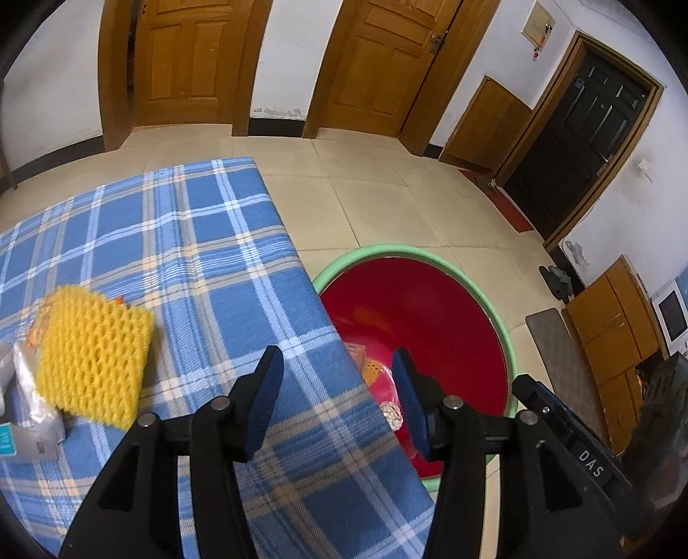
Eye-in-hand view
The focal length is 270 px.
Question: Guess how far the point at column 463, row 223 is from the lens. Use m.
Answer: Roughly 1.449 m.

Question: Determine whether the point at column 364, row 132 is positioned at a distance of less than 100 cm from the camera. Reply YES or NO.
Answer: NO.

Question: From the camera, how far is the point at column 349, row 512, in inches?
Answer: Roughly 4.5 in.

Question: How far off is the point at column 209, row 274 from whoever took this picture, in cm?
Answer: Roughly 18.4 cm.

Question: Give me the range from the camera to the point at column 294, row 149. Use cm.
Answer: Roughly 140.3 cm.

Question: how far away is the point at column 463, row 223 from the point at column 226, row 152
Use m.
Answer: Roughly 1.434 m.

